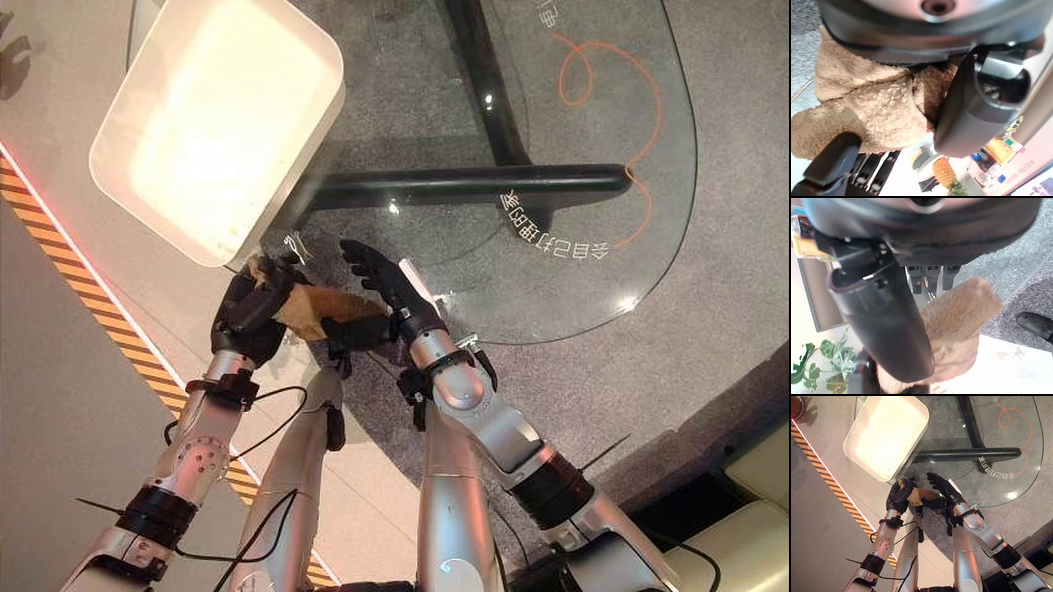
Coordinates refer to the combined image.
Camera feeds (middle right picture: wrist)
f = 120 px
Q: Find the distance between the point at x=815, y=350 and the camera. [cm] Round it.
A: 117 cm
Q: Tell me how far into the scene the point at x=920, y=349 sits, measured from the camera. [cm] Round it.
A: 9 cm
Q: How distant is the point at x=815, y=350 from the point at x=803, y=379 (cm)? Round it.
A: 25 cm
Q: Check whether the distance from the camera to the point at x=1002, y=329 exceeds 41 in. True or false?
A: false
